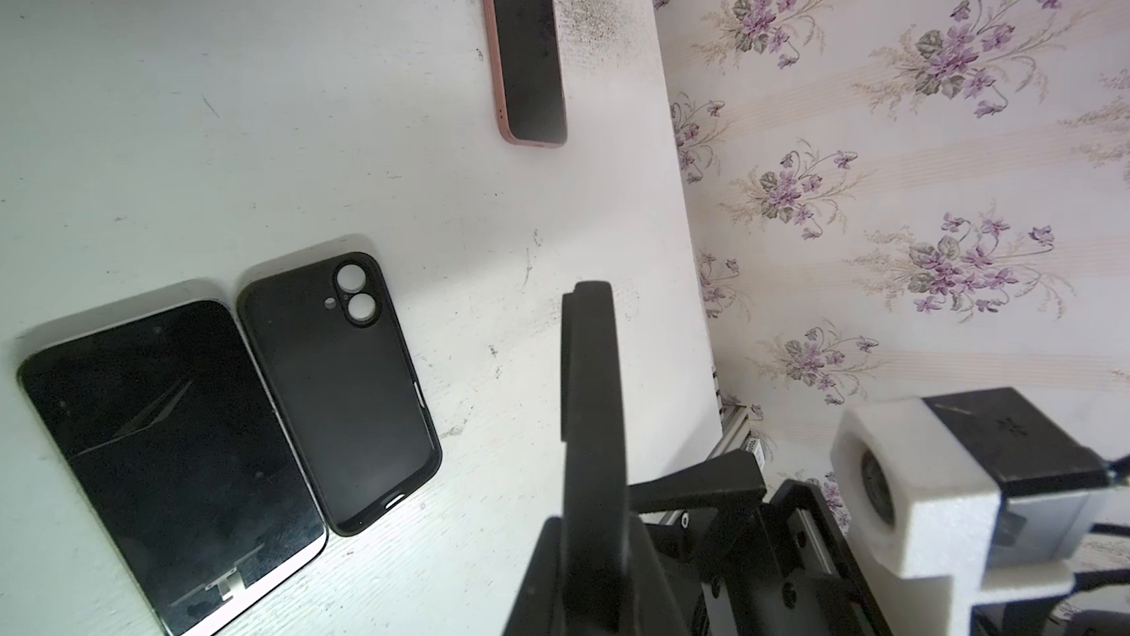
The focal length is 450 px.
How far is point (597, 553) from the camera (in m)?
0.07
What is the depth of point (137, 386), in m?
0.20
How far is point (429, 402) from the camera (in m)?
0.31
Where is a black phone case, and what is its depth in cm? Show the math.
Location: (335, 366)
Endpoints: (300, 268), (389, 508)
Size in the image = sqrt((389 - 300)**2 + (508 - 268)**2) = 256 px
True size ~ 15.1 cm
Distance from the camera = focal length * true size / size in the image = 450 * 15.1 / 256 = 26.5 cm
